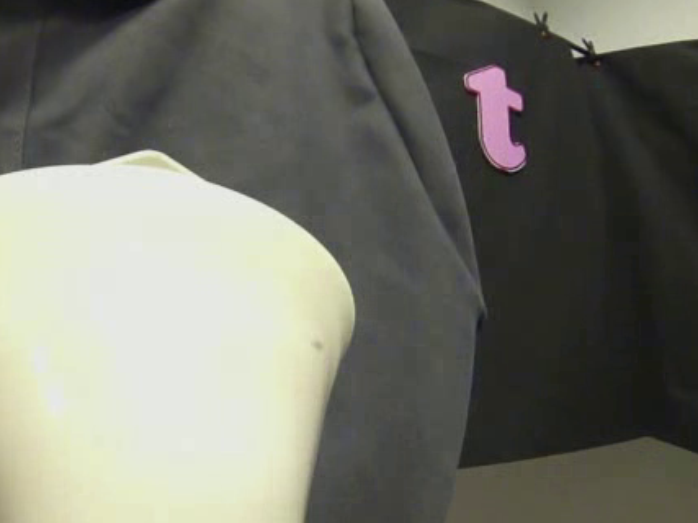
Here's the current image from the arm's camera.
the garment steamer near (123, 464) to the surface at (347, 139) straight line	19.0 centimeters
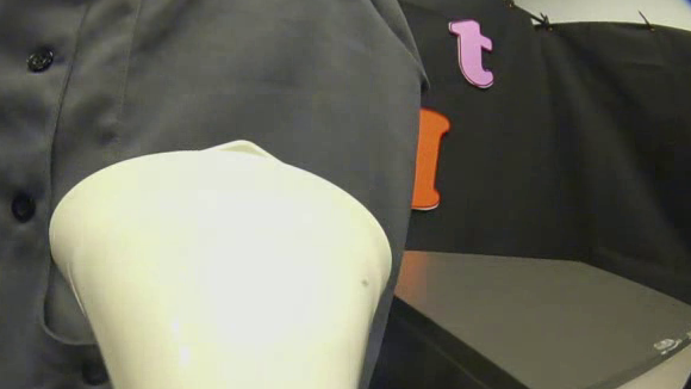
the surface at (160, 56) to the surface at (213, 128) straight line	6.5 centimeters
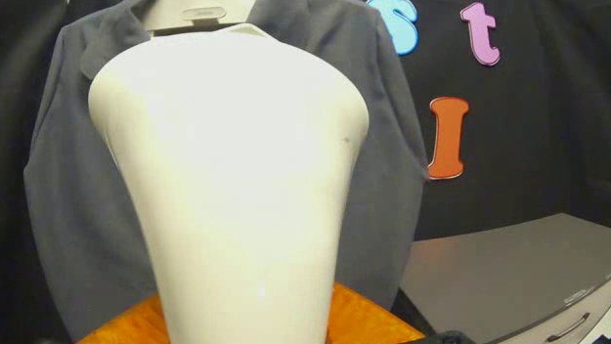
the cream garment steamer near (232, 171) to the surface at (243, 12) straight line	29.9 centimeters
